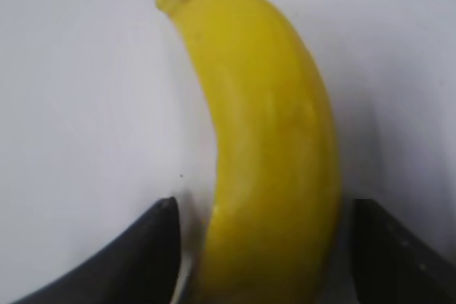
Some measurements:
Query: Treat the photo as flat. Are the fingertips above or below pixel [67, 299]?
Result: above
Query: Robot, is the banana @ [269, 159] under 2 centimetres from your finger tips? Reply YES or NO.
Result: NO
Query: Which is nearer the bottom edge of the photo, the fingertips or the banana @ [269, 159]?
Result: the fingertips
